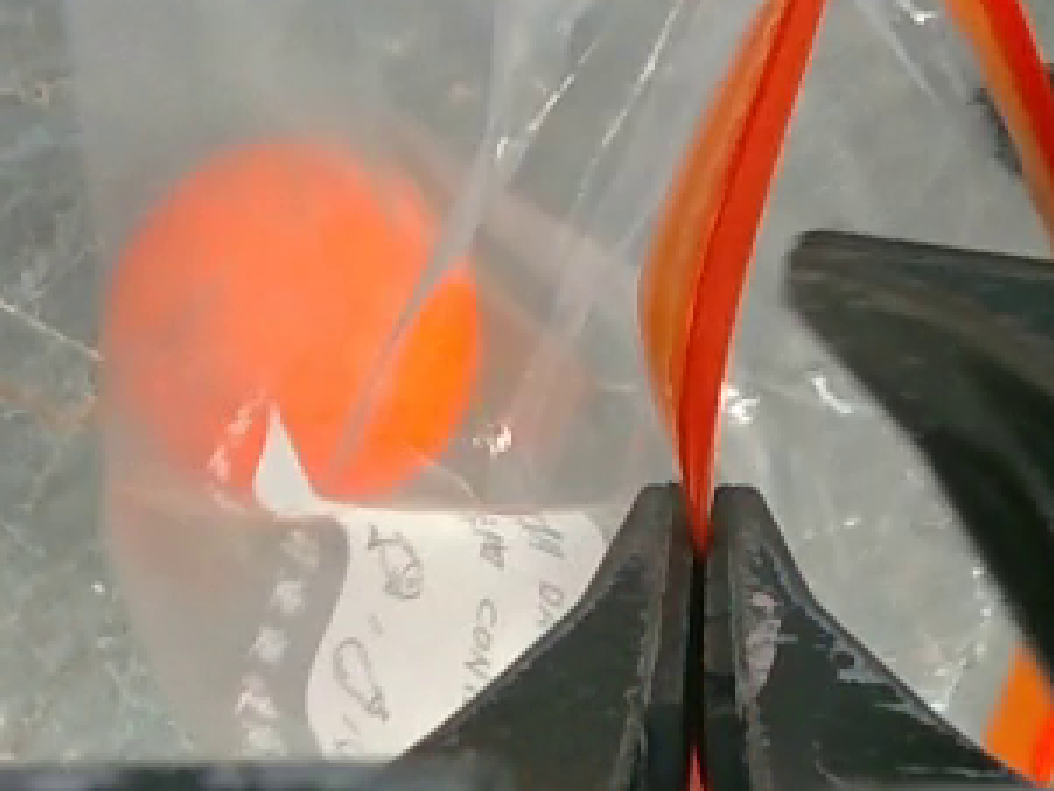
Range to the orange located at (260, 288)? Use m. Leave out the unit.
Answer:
0.368
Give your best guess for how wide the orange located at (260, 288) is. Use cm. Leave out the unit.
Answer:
9.6
